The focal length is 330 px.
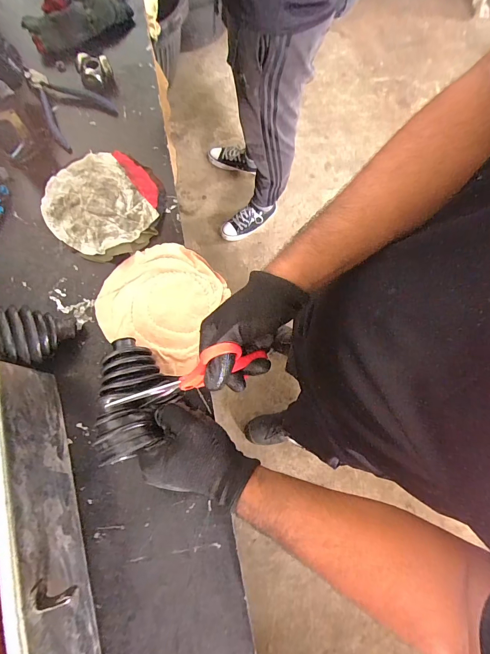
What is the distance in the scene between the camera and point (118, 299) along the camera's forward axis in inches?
17.47

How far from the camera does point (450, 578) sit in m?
0.258

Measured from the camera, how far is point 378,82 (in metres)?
1.952

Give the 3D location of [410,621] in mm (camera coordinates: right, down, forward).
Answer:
(126, 225, 252)

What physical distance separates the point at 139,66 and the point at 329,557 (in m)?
0.737

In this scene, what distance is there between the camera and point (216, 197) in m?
1.580

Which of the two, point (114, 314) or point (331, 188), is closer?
point (114, 314)

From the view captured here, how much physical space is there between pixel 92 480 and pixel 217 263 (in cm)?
116.0

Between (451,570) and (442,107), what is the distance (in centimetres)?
37.2

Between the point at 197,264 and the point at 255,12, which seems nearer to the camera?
the point at 197,264

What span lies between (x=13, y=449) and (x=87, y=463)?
115 mm

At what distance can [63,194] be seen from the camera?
18.88 inches

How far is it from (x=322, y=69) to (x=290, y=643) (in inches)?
109.56

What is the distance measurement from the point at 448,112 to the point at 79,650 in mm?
585

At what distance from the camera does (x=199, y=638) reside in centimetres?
36.4

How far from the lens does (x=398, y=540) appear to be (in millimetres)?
286

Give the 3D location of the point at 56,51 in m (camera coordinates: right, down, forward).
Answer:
(-0.310, -0.454, 0.545)

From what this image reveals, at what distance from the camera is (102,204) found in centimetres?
46.8

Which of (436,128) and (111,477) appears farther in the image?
(111,477)

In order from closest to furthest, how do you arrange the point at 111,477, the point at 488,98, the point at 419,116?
the point at 488,98, the point at 419,116, the point at 111,477

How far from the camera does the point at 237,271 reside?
1486 millimetres

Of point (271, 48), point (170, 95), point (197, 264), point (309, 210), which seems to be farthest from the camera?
point (170, 95)

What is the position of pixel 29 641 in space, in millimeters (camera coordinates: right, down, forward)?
(-172, 251, 264)
